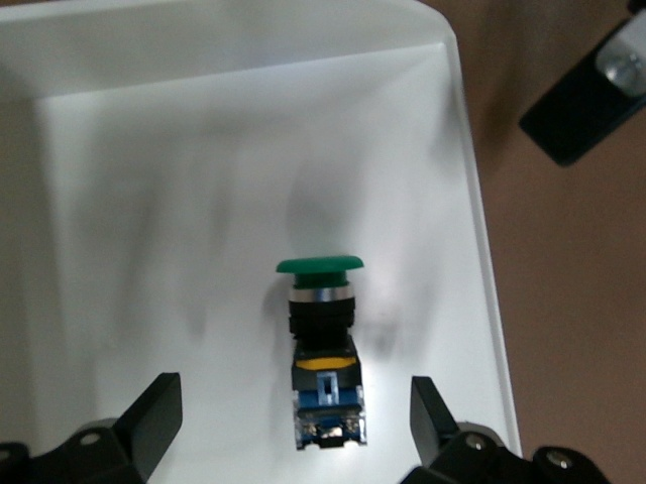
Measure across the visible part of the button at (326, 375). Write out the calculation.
Actual span ≈ 8.0 cm
Opposite edges: (319, 257), (331, 447)
Apparent span = sqrt((331 - 319)^2 + (447 - 257)^2) = 190 px
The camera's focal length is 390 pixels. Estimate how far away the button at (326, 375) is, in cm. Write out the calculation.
Depth = focal length * actual span / apparent span = 390 * 8.0 / 190 = 16.4 cm
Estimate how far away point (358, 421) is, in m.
0.161
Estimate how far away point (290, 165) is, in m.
0.198
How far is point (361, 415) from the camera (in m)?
0.161
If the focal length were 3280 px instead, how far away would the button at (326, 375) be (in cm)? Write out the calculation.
Depth = focal length * actual span / apparent span = 3280 * 8.0 / 190 = 138.1 cm
